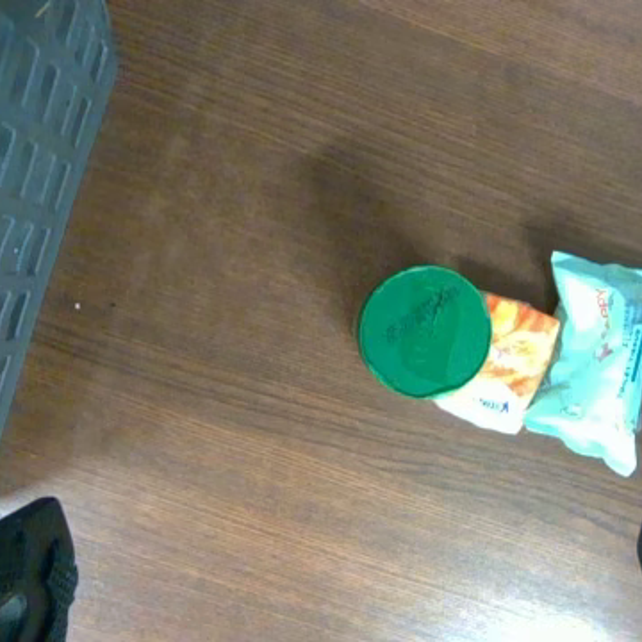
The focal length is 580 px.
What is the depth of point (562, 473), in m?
0.372
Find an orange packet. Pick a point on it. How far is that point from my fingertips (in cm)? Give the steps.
Where the fingertips would meet: at (354, 527), depth ≈ 9.5 cm
Orange packet: at (510, 359), depth ≈ 33.6 cm
Ahead = object depth − fingertip depth = 33.6 − 9.5 = 24.1 cm
Right of the fingertips ≈ 8.8 cm
Down from the fingertips ≈ -1.2 cm
Total distance = √(ahead² + right² + down²) = √(24.1² + 8.8² + (-1.2)²) = 25.7 cm
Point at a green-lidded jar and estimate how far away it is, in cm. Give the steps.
Pixel: (425, 330)
Edge pixels: (359, 348), (489, 316)
Apparent size = √((489 − 359)² + (348 − 316)²) = 134 px
Actual size ≈ 6.6 cm
Depth = focal length × actual size / apparent size = 580 × 6.6 / 134 = 28.6 cm
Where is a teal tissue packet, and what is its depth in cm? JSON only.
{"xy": [600, 359], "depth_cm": 34.0}
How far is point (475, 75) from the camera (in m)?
0.367
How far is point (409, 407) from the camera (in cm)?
36.8
